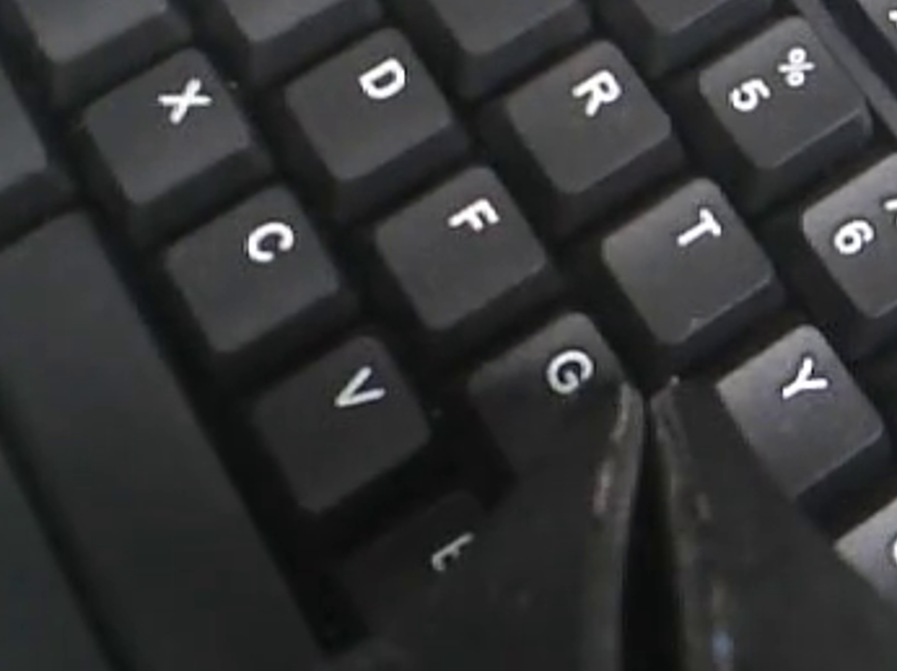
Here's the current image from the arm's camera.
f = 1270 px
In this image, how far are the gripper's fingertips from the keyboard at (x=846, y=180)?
My estimate: 4.3 centimetres.
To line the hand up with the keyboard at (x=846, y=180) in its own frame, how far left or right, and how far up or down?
You'd move 2.2 centimetres to the right and 2.7 centimetres up.
